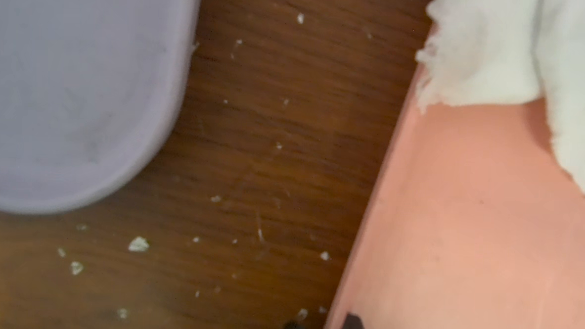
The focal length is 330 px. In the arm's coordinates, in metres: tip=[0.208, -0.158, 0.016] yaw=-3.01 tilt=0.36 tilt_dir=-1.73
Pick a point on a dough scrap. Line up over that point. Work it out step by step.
Dough scrap: at (572, 34)
Going straight down, the gripper lands at: (300, 316)
Offset right in the image ≈ 0.066 m
Offset up in the image ≈ 0.075 m
Image right, in the arm's axes = (cos(yaw), sin(yaw)) = (cos(-3.01), sin(-3.01)) = (-0.991, -0.131)
Image up, in the arm's axes = (-sin(yaw), cos(yaw)) = (0.131, -0.991)
Move = offset right * image right + offset up * image up = 0.066 * (-0.991, -0.131) + 0.075 * (0.131, -0.991) = (-0.056, -0.083) m
Target = tip + move = (0.208, -0.158) + (-0.056, -0.083) = (0.152, -0.241) m
Length of the move = sqrt((-0.056)^2 + (-0.083)^2) = 0.100 m
Lined up before moving (within 0.02 m)? 0.100 >= 0.02, so no
